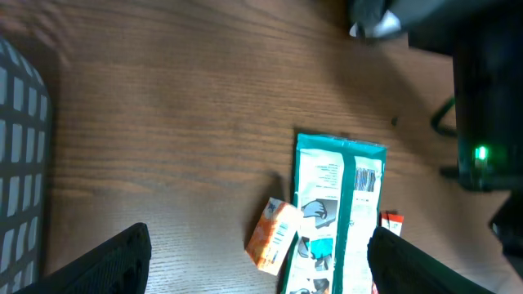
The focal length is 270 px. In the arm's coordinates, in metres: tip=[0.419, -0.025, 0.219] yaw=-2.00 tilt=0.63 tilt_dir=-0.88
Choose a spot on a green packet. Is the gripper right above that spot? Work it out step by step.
Green packet: at (340, 163)
Where the gripper would land: (203, 194)
Gap right in the picture ≈ 0.170 m
Gap up in the picture ≈ 0.039 m
Picture right, in the arm's axes = (cos(yaw), sin(yaw)) = (cos(-2.00), sin(-2.00)) = (-0.416, -0.909)
Picture up, in the arm's axes = (-sin(yaw), cos(yaw)) = (0.909, -0.416)
Move = gap right × picture right + gap up × picture up = 0.170 × (-0.416, -0.909) + 0.039 × (0.909, -0.416) = (-0.035, -0.171) m
Goal = tip + move = (0.419, -0.025) + (-0.035, -0.171) = (0.384, -0.196) m
Distance to move = √((-0.035)² + (-0.171)²) = 0.175 m
Lined up (within 0.02 m)? 0.175 ≥ 0.02, so no
